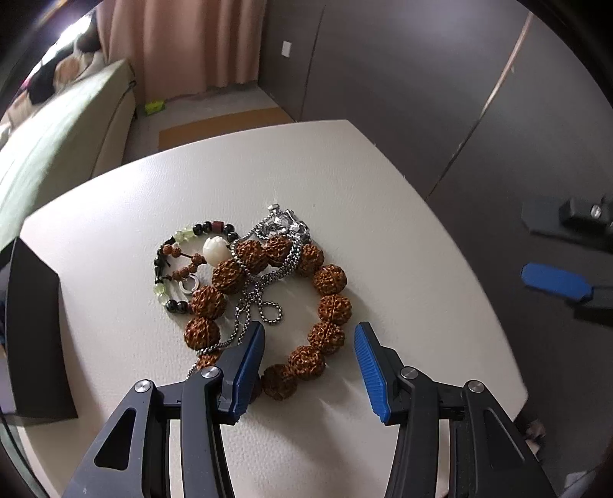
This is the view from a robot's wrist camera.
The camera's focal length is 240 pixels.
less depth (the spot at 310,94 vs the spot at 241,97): The spot at 310,94
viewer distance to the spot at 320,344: 113 mm
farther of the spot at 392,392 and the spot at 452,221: The spot at 452,221
